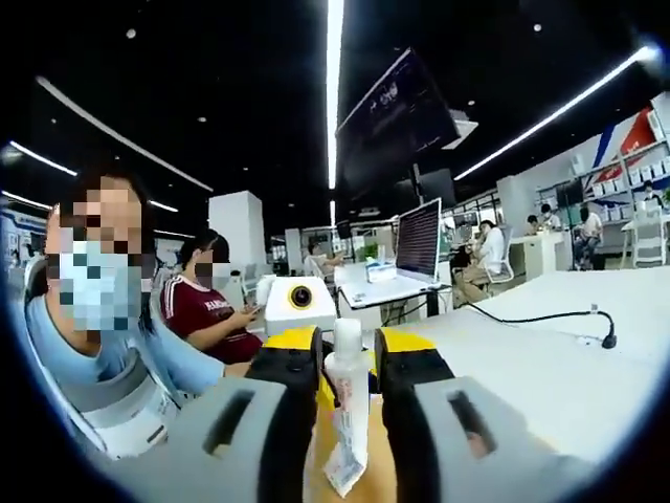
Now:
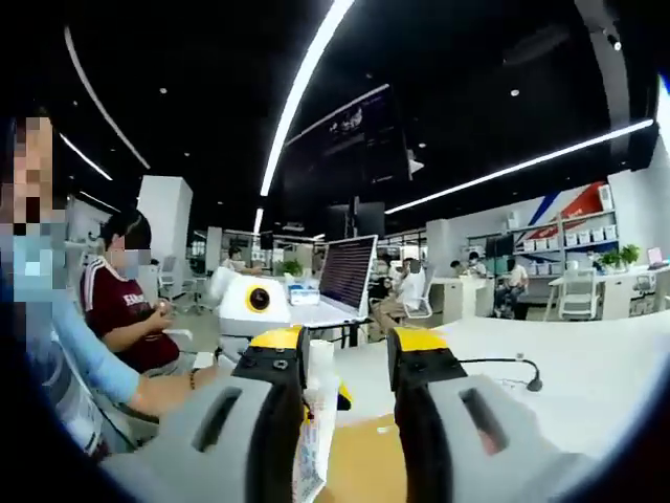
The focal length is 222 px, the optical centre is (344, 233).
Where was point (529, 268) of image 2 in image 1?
[601, 215]
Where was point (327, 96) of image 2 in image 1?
[363, 79]
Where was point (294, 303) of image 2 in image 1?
[372, 280]
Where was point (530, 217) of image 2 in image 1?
[593, 158]
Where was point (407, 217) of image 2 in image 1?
[477, 180]
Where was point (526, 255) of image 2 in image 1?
[596, 200]
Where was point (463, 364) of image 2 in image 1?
[540, 321]
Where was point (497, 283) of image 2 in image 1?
[574, 235]
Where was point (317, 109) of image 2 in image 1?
[358, 93]
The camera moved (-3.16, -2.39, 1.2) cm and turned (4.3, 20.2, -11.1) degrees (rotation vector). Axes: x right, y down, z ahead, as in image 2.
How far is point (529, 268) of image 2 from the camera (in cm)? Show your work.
Match in image 1: (601, 215)
Lens distortion: too large to triangulate
Depth ≈ 355.6 cm
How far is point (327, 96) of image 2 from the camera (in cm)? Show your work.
Match in image 1: (363, 79)
Lens distortion: too large to triangulate
Depth ≈ 232.7 cm
